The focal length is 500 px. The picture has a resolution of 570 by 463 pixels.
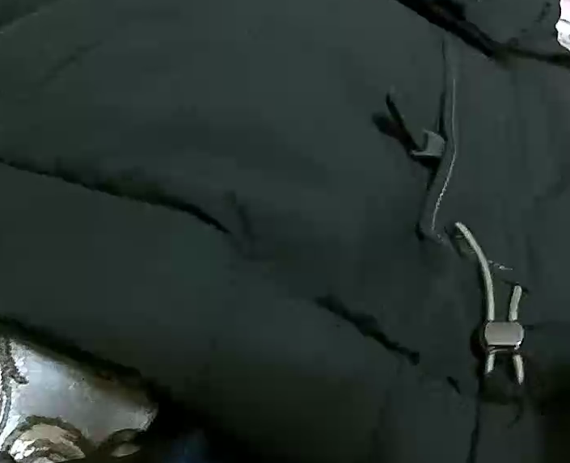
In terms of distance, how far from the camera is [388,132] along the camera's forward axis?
16.9 centimetres

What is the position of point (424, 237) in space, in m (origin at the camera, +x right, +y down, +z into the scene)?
(0.040, 0.002, 0.140)

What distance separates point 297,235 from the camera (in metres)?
0.129

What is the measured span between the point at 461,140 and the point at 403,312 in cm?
8.6

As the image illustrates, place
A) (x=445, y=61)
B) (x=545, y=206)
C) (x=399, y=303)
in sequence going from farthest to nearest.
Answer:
(x=445, y=61) > (x=545, y=206) > (x=399, y=303)

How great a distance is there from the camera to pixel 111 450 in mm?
82

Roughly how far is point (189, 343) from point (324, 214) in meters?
0.052

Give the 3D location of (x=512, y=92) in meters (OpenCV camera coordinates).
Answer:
(0.111, -0.070, 0.224)

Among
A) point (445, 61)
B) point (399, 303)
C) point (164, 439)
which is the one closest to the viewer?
point (164, 439)

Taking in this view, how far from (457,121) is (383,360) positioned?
113mm

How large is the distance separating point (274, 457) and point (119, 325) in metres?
0.043

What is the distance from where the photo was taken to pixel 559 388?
107mm

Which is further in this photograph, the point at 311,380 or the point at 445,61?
the point at 445,61

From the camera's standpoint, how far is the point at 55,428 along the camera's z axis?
4.61 inches

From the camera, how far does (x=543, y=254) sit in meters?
0.143

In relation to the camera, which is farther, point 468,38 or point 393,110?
point 468,38

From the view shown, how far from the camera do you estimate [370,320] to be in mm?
119

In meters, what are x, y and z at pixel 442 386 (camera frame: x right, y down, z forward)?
(0.035, 0.037, 0.109)

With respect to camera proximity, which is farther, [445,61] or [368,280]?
[445,61]

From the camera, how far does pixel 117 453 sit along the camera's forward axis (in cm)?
8.2

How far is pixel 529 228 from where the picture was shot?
0.152m

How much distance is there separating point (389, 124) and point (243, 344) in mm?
102
